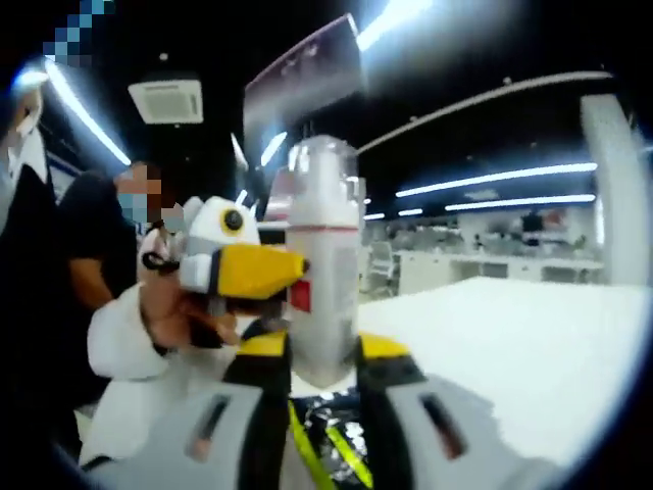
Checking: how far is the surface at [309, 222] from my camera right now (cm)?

9.1 centimetres

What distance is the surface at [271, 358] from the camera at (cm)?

8.2 centimetres

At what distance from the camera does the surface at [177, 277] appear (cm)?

14.4 centimetres

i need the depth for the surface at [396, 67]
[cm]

171.2 centimetres

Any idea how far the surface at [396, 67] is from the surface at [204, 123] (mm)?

2692 millimetres

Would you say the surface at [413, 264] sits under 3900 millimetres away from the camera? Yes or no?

yes

